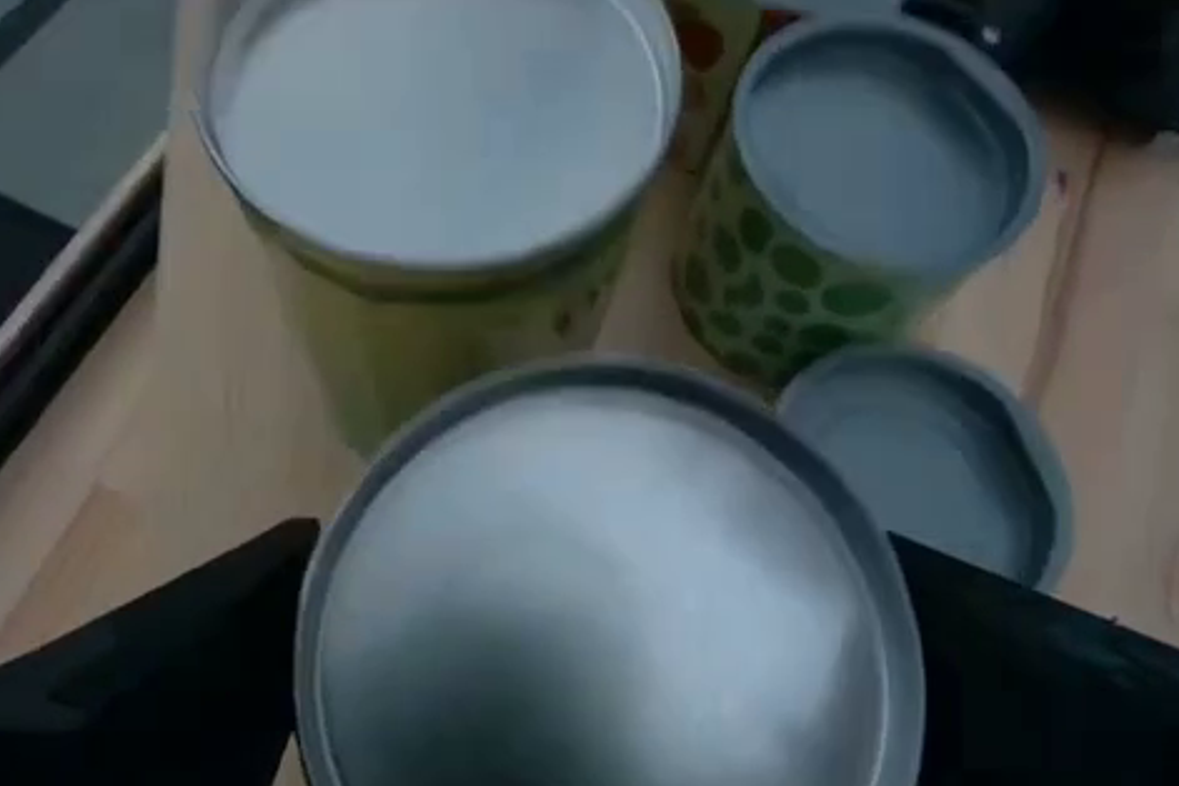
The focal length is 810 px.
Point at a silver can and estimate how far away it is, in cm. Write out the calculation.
Position in the image: (612, 634)
Endpoints: (299, 614), (912, 614)
Apparent size = 912 - 299 = 613 px
Actual size ≈ 6.7 cm
Depth = focal length × actual size / apparent size = 810 × 6.7 / 613 = 8.9 cm
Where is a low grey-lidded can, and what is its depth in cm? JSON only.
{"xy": [929, 459], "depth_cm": 17.4}
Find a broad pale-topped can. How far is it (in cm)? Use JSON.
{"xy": [441, 123], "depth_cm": 11.3}
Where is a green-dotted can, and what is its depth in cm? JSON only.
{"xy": [859, 209], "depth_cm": 16.2}
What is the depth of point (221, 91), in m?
0.114
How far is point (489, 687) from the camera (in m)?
0.087
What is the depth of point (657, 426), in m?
0.098
